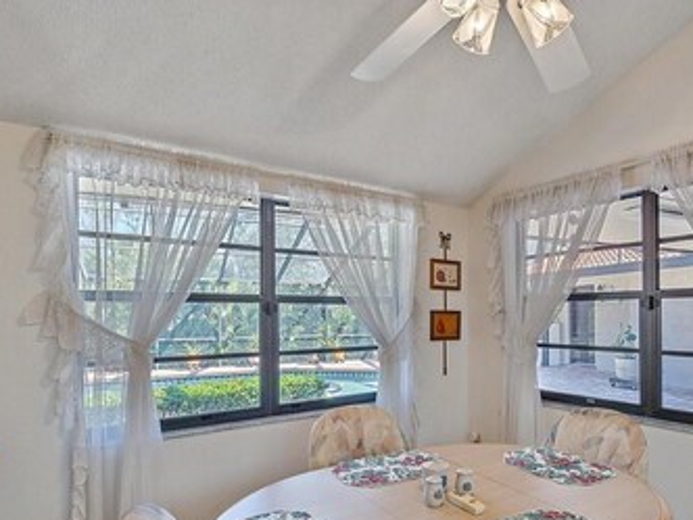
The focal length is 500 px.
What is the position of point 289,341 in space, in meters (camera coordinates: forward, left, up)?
(3.03, 0.31, -0.51)

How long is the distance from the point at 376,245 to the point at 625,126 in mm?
1602

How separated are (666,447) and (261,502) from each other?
6.87ft

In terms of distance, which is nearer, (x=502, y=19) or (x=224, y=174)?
(x=502, y=19)

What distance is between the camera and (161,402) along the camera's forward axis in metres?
2.65

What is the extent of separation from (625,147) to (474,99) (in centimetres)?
89

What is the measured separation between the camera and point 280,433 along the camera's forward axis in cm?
286

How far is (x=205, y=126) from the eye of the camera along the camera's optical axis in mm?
2585

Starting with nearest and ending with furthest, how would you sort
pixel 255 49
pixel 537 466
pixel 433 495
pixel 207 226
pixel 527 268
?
pixel 433 495 < pixel 537 466 < pixel 255 49 < pixel 207 226 < pixel 527 268

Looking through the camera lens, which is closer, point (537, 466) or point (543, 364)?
point (537, 466)

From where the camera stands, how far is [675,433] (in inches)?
90.6

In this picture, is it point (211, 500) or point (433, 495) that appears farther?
point (211, 500)

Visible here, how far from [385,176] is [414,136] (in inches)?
14.4

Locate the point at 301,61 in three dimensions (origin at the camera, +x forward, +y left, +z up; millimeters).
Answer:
(2335, 163, 850)

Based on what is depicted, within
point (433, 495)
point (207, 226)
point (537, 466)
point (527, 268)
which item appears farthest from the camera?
point (527, 268)

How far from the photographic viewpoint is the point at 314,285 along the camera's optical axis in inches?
123

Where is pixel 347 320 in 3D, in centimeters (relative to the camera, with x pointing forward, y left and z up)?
(326, -4, -42)

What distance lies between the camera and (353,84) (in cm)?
248

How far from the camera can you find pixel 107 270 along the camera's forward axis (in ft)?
8.08

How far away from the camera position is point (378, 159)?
119 inches

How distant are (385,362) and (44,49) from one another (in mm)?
2241

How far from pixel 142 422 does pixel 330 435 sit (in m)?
0.90

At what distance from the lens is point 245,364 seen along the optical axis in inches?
114
